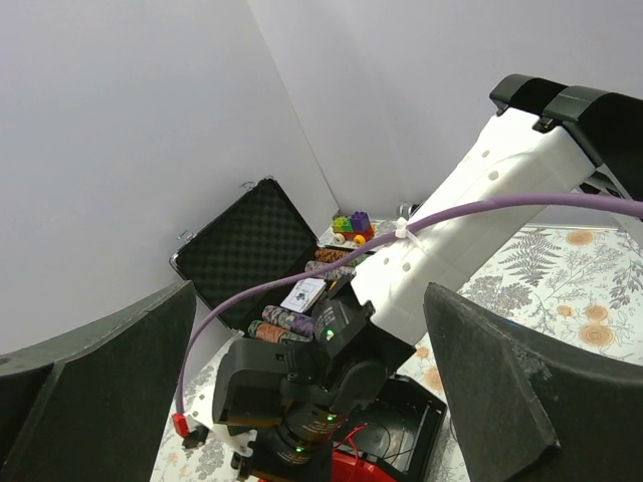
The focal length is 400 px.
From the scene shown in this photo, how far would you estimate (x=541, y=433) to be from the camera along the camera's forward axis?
0.075 meters

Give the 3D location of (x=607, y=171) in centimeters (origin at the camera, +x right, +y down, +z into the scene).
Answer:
(18.7, -4.7, 24.8)

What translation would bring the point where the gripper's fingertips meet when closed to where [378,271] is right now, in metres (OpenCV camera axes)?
(0.051, 0.003, 0.156)

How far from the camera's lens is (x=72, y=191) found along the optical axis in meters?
0.649

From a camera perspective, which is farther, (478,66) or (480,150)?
(478,66)

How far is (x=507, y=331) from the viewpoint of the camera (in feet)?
0.312

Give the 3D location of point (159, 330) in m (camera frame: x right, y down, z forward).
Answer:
(-0.045, 0.025, 0.116)

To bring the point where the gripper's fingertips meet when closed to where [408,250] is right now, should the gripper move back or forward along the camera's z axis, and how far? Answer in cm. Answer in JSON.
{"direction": "forward", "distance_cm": 14.1}

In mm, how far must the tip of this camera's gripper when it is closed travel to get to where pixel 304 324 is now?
604

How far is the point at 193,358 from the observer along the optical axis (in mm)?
821

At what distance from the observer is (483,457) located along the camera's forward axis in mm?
99

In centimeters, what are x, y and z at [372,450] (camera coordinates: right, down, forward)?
(8.1, 28.2, 53.7)

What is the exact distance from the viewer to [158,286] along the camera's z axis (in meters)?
0.772

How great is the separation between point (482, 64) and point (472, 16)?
0.259 feet

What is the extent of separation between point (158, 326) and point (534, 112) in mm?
291

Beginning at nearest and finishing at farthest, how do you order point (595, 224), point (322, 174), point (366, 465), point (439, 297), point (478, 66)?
point (439, 297) → point (366, 465) → point (478, 66) → point (595, 224) → point (322, 174)

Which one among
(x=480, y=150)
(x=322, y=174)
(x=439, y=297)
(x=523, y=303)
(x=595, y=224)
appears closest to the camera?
(x=439, y=297)

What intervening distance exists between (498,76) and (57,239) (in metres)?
0.785

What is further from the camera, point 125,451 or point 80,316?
point 80,316

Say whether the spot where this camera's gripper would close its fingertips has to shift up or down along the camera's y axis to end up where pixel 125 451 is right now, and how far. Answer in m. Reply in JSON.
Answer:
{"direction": "down", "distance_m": 0.033}

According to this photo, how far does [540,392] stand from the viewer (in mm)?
75

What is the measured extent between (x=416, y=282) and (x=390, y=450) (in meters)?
0.350

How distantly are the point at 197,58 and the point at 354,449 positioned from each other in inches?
29.33

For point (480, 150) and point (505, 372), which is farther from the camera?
point (480, 150)

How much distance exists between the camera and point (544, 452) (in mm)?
74

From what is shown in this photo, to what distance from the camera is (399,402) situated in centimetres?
55.3

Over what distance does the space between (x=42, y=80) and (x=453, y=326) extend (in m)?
0.728
